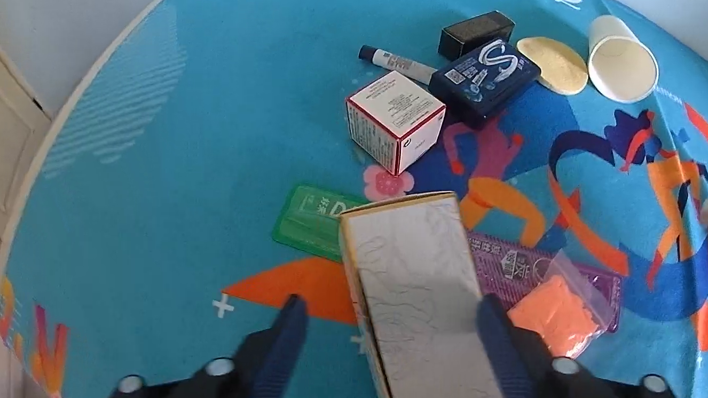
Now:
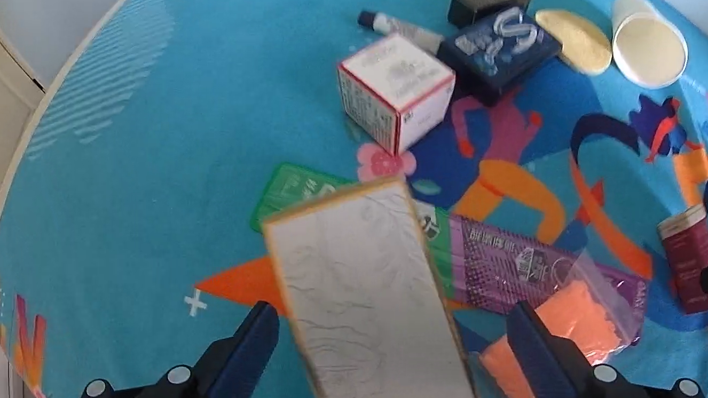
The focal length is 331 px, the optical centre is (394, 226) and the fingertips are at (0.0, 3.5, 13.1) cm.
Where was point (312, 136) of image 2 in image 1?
[323, 160]
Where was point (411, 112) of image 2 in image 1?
[410, 138]
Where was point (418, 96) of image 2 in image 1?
[415, 125]
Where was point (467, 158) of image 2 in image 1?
[458, 176]
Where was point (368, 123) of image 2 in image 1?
[372, 149]
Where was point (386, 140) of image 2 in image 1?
[388, 162]
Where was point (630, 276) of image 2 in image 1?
[606, 273]
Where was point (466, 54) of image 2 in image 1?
[454, 83]
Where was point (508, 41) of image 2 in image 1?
[491, 71]
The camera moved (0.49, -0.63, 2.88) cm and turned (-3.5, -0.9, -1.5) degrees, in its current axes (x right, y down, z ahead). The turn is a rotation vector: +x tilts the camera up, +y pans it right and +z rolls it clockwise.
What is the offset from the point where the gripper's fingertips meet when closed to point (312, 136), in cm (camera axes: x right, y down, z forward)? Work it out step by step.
Match in image 1: (323, 160)
Lens distortion: too large to triangulate
Estimated depth ≈ 18.0 cm
Right of the camera ≈ -4.7 cm
Down from the camera ≈ -5.1 cm
Offset = (right, down, depth) − fingertips = (-4.7, -5.1, 18.0) − (0.0, 3.5, 13.1) = (-4.7, -8.6, 4.9) cm
Between the fingers? no
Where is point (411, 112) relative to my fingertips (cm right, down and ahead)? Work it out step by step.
Match in image 1: (410, 138)
Lens distortion: small
With the camera's turn undone = (410, 138) rotated by (3.5, 0.9, 1.5) degrees = (418, 116)
Disparity in x = 418 − 411 = 7 px, too small to triangulate
Estimated depth ≈ 14.8 cm
Right of the camera ≈ 0.8 cm
Down from the camera ≈ -5.3 cm
Offset = (right, down, depth) − fingertips = (0.8, -5.3, 14.8) − (0.0, 3.5, 13.1) = (0.8, -8.8, 1.7) cm
Between the fingers? no
